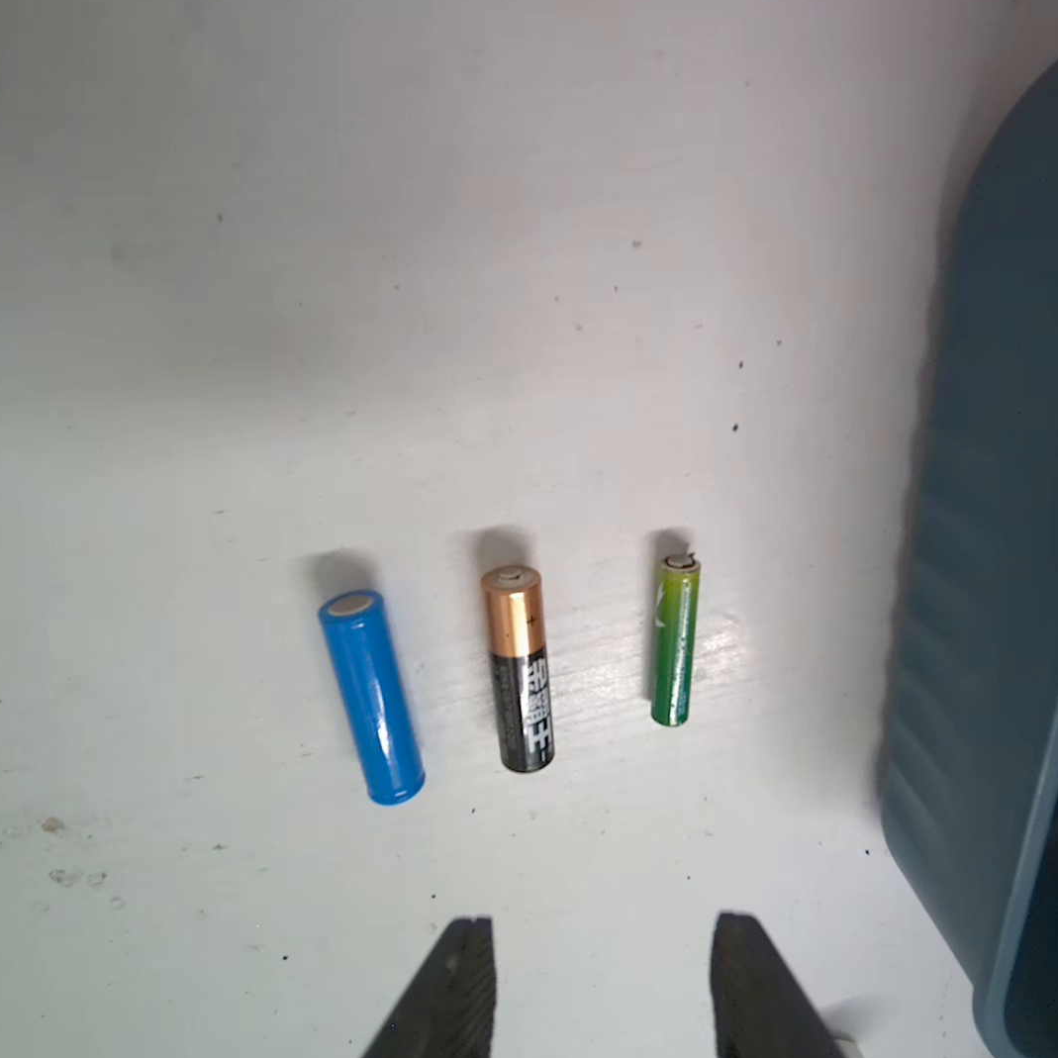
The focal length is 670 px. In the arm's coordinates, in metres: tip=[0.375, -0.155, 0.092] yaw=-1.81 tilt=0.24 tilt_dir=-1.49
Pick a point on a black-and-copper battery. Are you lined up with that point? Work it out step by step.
Black-and-copper battery: at (522, 670)
Where the gripper would land: (546, 686)
Offset right in the image ~ -0.005 m
Offset up in the image ~ 0.005 m
Image right, in the arm's axes = (cos(yaw), sin(yaw)) = (cos(-1.81), sin(-1.81)) = (-0.237, -0.972)
Image up, in the arm's axes = (-sin(yaw), cos(yaw)) = (0.972, -0.237)
Move = offset right * image right + offset up * image up = -0.005 * (-0.237, -0.972) + 0.005 * (0.972, -0.237) = (0.006, 0.004) m
Goal = tip + move = (0.375, -0.155) + (0.006, 0.004) = (0.381, -0.151) m
Length of the move = sqrt(0.006**2 + 0.004**2) = 0.007 m
Lined up (within 0.02 m)? 0.007 < 0.02, so yes
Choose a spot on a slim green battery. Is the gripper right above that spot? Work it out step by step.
Slim green battery: at (672, 645)
Where the gripper would land: (546, 686)
Offset right in the image ~ 0.032 m
Offset up in the image ~ 0.004 m
Image right, in the arm's axes = (cos(yaw), sin(yaw)) = (cos(-1.81), sin(-1.81)) = (-0.237, -0.972)
Image up, in the arm's axes = (-sin(yaw), cos(yaw)) = (0.972, -0.237)
Move = offset right * image right + offset up * image up = 0.032 * (-0.237, -0.972) + 0.004 * (0.972, -0.237) = (-0.004, -0.032) m
Goal = tip + move = (0.375, -0.155) + (-0.004, -0.032) = (0.371, -0.187) m
Length of the move = sqrt((-0.004)**2 + (-0.032)**2) = 0.032 m
Lined up (within 0.02 m)? 0.032 >= 0.02, so no
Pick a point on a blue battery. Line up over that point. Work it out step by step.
Blue battery: at (370, 695)
Where the gripper would land: (546, 686)
Offset right in the image ~ -0.039 m
Offset up in the image ~ 0.003 m
Image right, in the arm's axes = (cos(yaw), sin(yaw)) = (cos(-1.81), sin(-1.81)) = (-0.237, -0.972)
Image up, in the arm's axes = (-sin(yaw), cos(yaw)) = (0.972, -0.237)
Move = offset right * image right + offset up * image up = -0.039 * (-0.237, -0.972) + 0.003 * (0.972, -0.237) = (0.012, 0.037) m
Goal = tip + move = (0.375, -0.155) + (0.012, 0.037) = (0.387, -0.118) m
Length of the move = sqrt(0.012**2 + 0.037**2) = 0.039 m
Lined up to begin with (within 0.02 m)? 0.039 >= 0.02, so no
